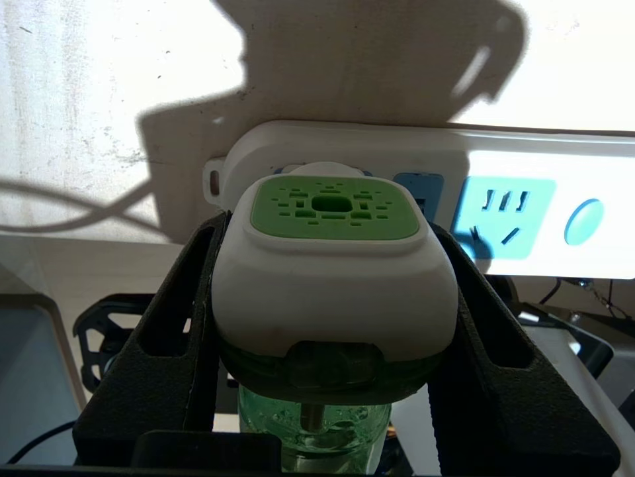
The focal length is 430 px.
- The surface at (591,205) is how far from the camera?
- 7.0 in.
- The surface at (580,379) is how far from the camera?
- 16.1 in.
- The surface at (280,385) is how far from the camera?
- 3.3 in.
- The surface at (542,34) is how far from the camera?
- 6.5 in.
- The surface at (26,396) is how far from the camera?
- 38.6 in.
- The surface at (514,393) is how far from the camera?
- 2.9 in.
